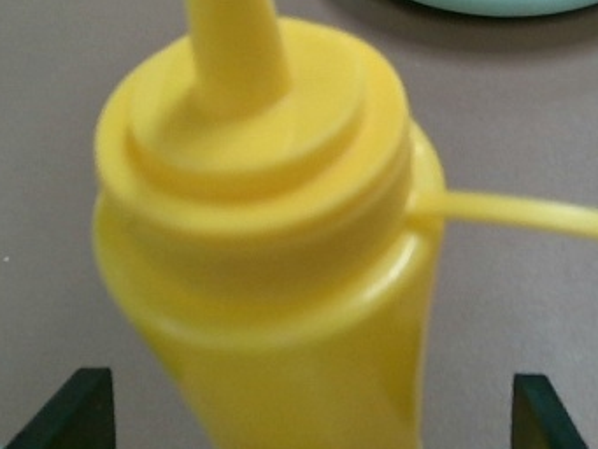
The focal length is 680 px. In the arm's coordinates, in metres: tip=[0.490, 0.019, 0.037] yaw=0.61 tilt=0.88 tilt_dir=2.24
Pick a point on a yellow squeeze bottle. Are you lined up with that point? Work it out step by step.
Yellow squeeze bottle: pixel (263, 158)
Going straight down, the gripper lands at: (319, 386)
Offset right in the image: about 0.009 m, after correcting for the viewing angle (in raw pixels, the point is left of the landing spot)
Offset up in the image: about -0.024 m, after correcting for the viewing angle (in raw pixels, the point is above the landing spot)
Image right, in the arm's axes = (cos(yaw), sin(yaw)) = (cos(0.61), sin(0.61)) = (0.820, 0.573)
Image up, in the arm's axes = (-sin(yaw), cos(yaw)) = (-0.573, 0.820)
Move = offset right * image right + offset up * image up = 0.009 * (0.820, 0.573) + (-0.024) * (-0.573, 0.820) = (0.021, -0.015) m
New position = tip + move = (0.490, 0.019) + (0.021, -0.015) = (0.511, 0.004) m
Distance to move = sqrt(0.021^2 + (-0.015)^2) = 0.026 m
Lined up (within 0.02 m)? 0.026 >= 0.02, so no
